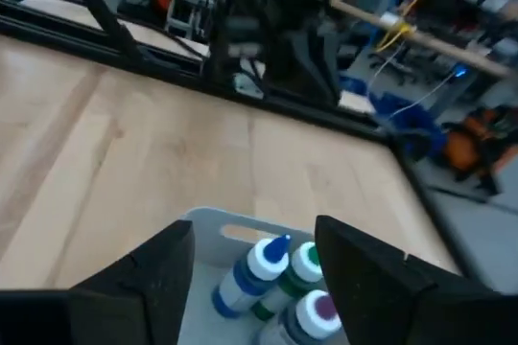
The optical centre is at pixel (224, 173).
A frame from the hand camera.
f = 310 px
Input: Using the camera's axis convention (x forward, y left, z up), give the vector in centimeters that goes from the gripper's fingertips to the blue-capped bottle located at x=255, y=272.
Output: 11.0, -1.0, -5.1
